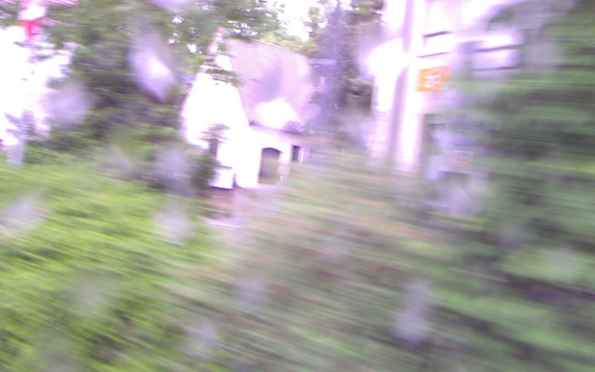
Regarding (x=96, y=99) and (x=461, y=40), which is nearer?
(x=461, y=40)

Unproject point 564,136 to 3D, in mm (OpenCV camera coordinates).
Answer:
(1030, -185, 2093)

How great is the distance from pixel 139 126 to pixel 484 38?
4.52m

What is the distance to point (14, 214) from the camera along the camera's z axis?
3.77 m

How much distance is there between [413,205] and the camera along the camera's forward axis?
2.71m

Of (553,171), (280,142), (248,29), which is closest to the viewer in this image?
(553,171)

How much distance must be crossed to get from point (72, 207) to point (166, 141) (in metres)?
2.37

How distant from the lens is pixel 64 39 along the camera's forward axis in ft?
26.2

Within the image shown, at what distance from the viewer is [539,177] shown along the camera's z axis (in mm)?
2047

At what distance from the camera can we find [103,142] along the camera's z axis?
20.7 feet

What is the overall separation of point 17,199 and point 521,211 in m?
3.76

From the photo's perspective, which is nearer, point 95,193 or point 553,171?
point 553,171

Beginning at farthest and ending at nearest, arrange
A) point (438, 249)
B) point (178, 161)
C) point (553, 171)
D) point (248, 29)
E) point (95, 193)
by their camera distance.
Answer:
point (248, 29), point (178, 161), point (95, 193), point (438, 249), point (553, 171)

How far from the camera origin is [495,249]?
216 cm

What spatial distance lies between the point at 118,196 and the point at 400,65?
9.68 metres

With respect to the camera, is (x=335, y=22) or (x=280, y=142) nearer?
(x=335, y=22)

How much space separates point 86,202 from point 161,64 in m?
3.88

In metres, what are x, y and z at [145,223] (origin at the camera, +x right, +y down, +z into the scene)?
(-1.00, 0.23, 3.71)

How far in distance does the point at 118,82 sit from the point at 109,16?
139 cm

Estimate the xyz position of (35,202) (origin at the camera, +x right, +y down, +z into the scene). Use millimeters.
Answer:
(-1879, 108, 4077)

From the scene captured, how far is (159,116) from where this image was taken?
21.2ft

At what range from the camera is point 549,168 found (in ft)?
6.70

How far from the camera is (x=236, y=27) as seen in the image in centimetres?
815
